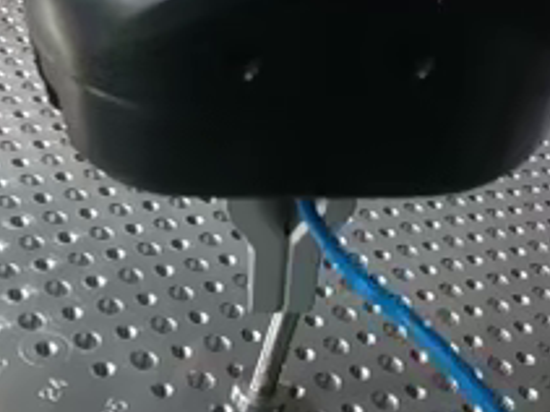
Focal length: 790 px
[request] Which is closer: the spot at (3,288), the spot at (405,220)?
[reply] the spot at (3,288)
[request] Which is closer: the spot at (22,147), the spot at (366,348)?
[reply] the spot at (366,348)
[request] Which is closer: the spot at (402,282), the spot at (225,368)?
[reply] the spot at (225,368)
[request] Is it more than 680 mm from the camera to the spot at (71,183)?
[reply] no
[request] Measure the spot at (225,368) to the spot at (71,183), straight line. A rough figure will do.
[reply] 120 mm
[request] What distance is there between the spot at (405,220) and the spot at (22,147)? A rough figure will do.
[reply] 178 mm
